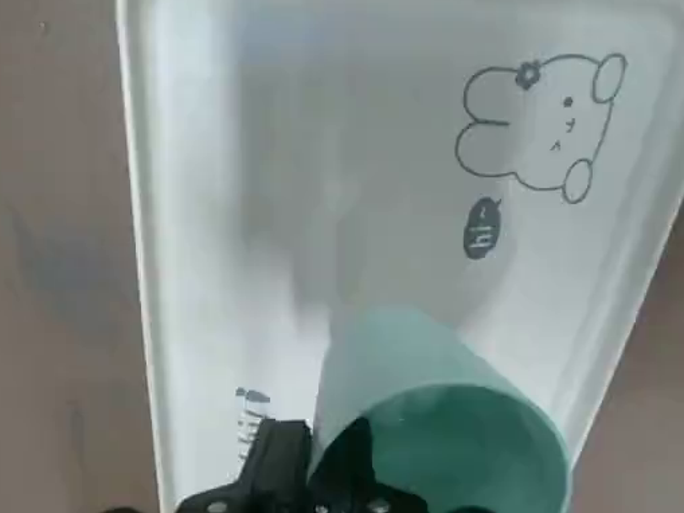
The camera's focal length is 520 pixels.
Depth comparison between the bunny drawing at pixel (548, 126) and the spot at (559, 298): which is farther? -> The spot at (559, 298)
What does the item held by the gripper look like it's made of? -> Probably plastic
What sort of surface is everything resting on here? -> There is a white tray with cartoon drawings on it, lying on a plain brownish surface.
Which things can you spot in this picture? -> I can see a light green cup, a white tray with a bunny drawing, and part of a black gripper.
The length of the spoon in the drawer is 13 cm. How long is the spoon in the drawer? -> 13 cm
